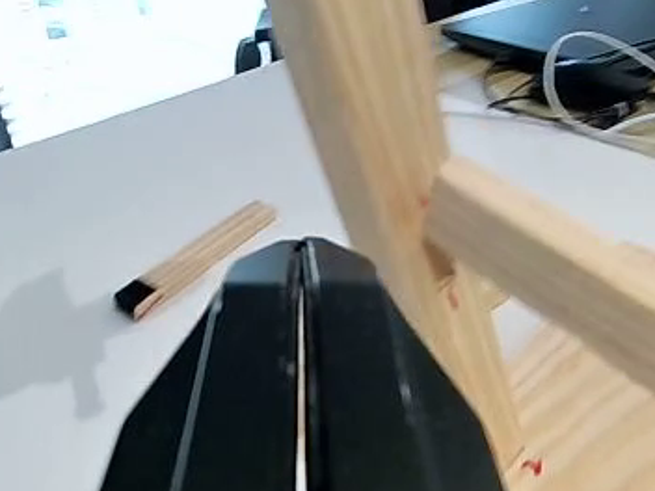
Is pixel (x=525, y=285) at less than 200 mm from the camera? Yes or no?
yes

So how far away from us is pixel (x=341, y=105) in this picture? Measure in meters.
0.127 m

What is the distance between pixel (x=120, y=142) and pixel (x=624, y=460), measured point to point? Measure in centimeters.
49.3 cm

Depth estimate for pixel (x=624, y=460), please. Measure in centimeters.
24.3 cm

